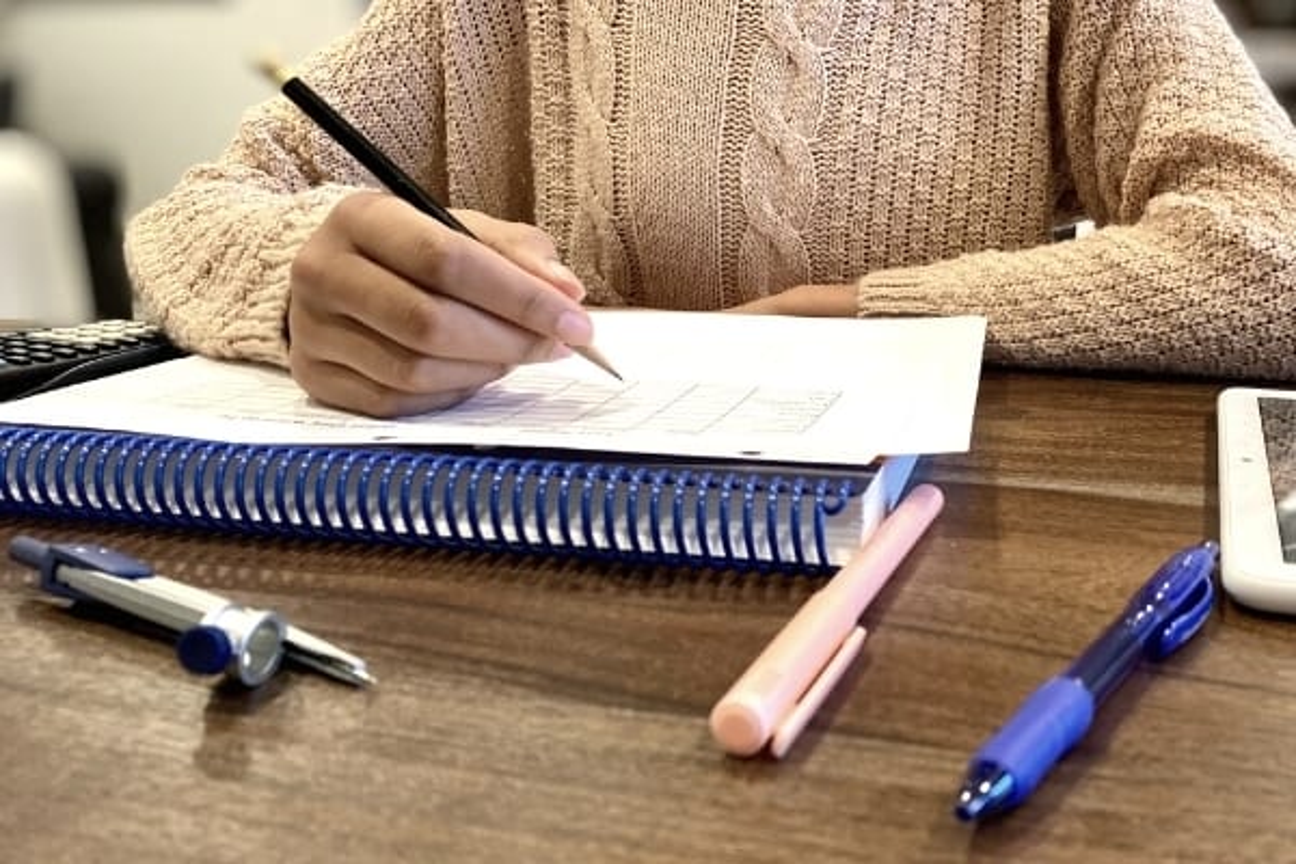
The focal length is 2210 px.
[request] Which is the far one, the pencil at (383, 167) or the pink pen at (817, 640)? Answer in JSON.
[reply] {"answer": "pencil"}
